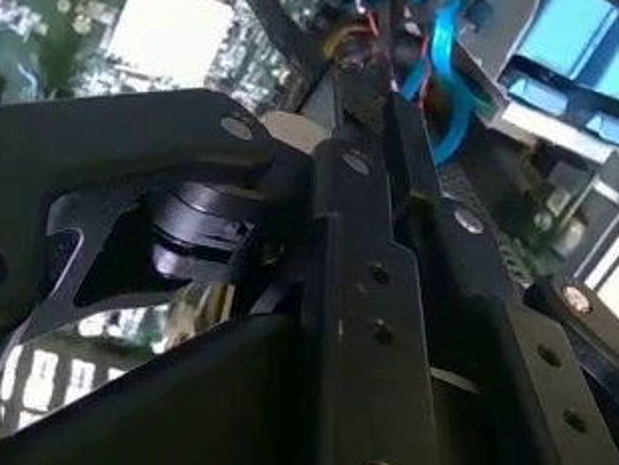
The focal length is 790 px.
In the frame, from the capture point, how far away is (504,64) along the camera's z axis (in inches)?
9.37

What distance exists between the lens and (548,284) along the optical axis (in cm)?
11.4

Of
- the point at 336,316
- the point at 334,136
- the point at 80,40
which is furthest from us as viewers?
the point at 80,40

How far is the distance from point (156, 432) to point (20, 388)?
36.6cm

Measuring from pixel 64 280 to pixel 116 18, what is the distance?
0.277 metres

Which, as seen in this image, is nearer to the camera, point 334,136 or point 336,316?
point 336,316

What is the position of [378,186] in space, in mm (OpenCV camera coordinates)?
(10, -7, 115)

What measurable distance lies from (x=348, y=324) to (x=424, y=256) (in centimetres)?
3.9

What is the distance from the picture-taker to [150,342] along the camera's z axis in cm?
45.1

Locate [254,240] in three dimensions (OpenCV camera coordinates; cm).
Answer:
(-0.8, 0.1, 11.1)

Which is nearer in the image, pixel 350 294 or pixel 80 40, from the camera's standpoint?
pixel 350 294

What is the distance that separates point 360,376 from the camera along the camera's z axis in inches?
3.03

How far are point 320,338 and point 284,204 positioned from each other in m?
0.034

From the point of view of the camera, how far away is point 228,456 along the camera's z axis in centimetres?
7.3

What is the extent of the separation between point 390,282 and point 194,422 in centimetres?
3.0

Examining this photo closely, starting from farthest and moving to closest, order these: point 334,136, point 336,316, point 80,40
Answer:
point 80,40 → point 334,136 → point 336,316

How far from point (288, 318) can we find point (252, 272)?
2.2 centimetres

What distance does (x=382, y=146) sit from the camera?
13.8 cm

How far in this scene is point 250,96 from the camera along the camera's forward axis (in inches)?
14.78

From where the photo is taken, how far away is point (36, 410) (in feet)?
1.326

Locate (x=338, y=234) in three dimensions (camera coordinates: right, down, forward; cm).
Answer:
(0.4, 0.0, 9.7)

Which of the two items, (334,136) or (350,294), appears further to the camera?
(334,136)

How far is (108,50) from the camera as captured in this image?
0.347m
